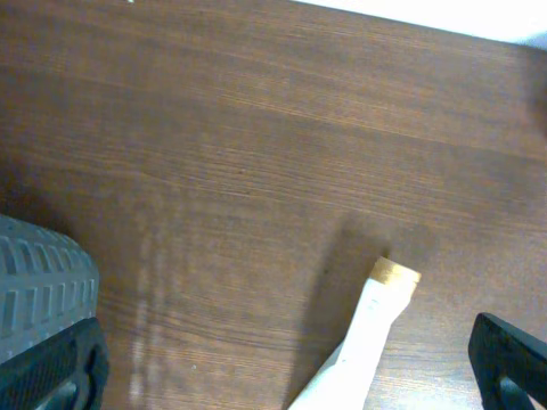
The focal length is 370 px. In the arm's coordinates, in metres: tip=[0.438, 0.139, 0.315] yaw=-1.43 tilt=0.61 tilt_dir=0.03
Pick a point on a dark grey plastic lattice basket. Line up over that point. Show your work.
Dark grey plastic lattice basket: pixel (11, 278)
Spot straight below the gripper: (267, 279)
Offset right in the picture ≈ -0.169 m
Offset up in the picture ≈ 0.007 m
Picture right, in the arm's axes = (cos(yaw), sin(yaw)) = (cos(-1.43), sin(-1.43)) = (0.140, -0.990)
Picture up, in the arm's axes = (-sin(yaw), cos(yaw)) = (0.990, 0.140)
Move = offset right · picture right + offset up · picture up = -0.169 · (0.140, -0.990) + 0.007 · (0.990, 0.140) = (-0.017, 0.168) m
New position = tip + move = (0.438, 0.139) + (-0.017, 0.168) = (0.421, 0.307) m
Length of the move = √((-0.017)² + 0.168²) = 0.169 m
Lined up before the move (within 0.02 m)? 0.169 ≥ 0.02, so no
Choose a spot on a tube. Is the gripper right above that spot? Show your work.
Tube: pixel (336, 391)
Spot straight below the gripper: (267, 279)
Offset right in the picture ≈ 0.080 m
Offset up in the picture ≈ -0.120 m
Picture right, in the arm's axes = (cos(yaw), sin(yaw)) = (cos(-1.43), sin(-1.43)) = (0.140, -0.990)
Picture up, in the arm's axes = (-sin(yaw), cos(yaw)) = (0.990, 0.140)
Move = offset right · picture right + offset up · picture up = 0.080 · (0.140, -0.990) + (-0.120) · (0.990, 0.140) = (-0.108, -0.096) m
New position = tip + move = (0.438, 0.139) + (-0.108, -0.096) = (0.330, 0.043) m
Length of the move = √((-0.108)² + (-0.096)²) = 0.144 m
Lined up (within 0.02 m)? 0.144 ≥ 0.02, so no
